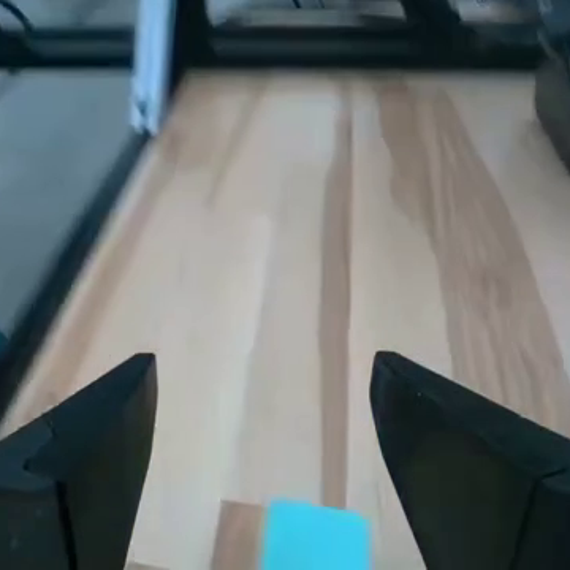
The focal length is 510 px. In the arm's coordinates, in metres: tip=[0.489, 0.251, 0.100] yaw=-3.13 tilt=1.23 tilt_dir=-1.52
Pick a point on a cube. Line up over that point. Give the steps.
Cube: pixel (314, 535)
Where the gripper would land: (277, 507)
Gap right in the picture ~ 0.009 m
Gap up in the picture ~ -0.008 m
Picture right, in the arm's axes = (cos(yaw), sin(yaw)) = (cos(-3.13), sin(-3.13)) = (-1.000, -0.012)
Picture up, in the arm's axes = (-sin(yaw), cos(yaw)) = (0.012, -1.000)
Move = gap right * picture right + gap up * picture up = 0.009 * (-1.000, -0.012) + (-0.008) * (0.012, -1.000) = (-0.009, 0.008) m
Target = tip + move = (0.489, 0.251) + (-0.009, 0.008) = (0.480, 0.259) m
Length of the move = sqrt((-0.009)**2 + 0.008**2) = 0.012 m
Lined up before moving (within 0.02 m)? 0.012 < 0.02, so yes
